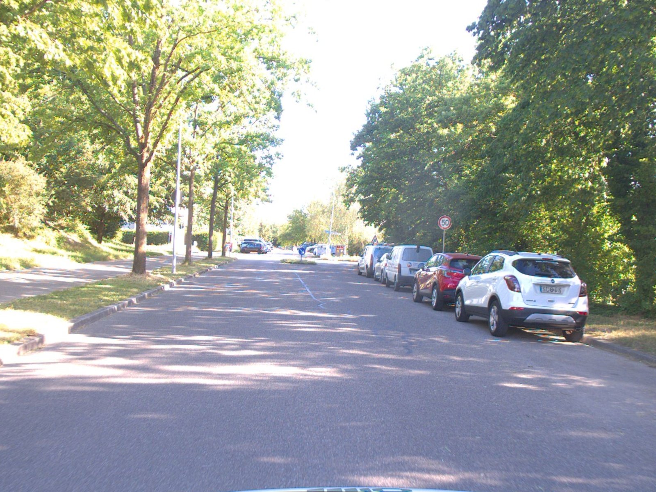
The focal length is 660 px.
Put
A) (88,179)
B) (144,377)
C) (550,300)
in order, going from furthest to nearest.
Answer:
(88,179) → (550,300) → (144,377)

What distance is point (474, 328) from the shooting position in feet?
45.9

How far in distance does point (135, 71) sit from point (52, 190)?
21.6 m

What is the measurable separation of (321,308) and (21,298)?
6.90 meters

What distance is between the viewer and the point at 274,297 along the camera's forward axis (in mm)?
19160

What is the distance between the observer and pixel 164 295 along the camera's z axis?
62.4ft

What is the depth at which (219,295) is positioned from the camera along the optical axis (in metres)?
19.4

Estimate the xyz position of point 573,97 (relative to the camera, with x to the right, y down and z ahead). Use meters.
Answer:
(4.77, -2.74, 12.85)

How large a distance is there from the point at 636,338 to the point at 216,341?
305 inches

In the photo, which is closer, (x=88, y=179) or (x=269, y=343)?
(x=269, y=343)

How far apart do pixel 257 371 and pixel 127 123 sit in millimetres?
22097

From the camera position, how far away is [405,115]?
3396cm

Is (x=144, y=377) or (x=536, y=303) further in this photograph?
(x=536, y=303)

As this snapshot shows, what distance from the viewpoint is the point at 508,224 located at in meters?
22.0

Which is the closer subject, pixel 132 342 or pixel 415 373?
pixel 415 373

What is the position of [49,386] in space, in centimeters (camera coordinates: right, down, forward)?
(-298, 143, 707)

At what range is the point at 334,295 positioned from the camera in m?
20.7

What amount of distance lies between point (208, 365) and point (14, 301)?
7.15 m

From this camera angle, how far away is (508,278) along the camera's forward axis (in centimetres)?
1288

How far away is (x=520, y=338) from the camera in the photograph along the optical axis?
12.7m

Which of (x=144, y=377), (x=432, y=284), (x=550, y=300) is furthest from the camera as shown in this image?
(x=432, y=284)

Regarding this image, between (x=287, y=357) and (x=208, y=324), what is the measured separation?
12.4 feet

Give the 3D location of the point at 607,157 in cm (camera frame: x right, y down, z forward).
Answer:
(666, -202, 1581)
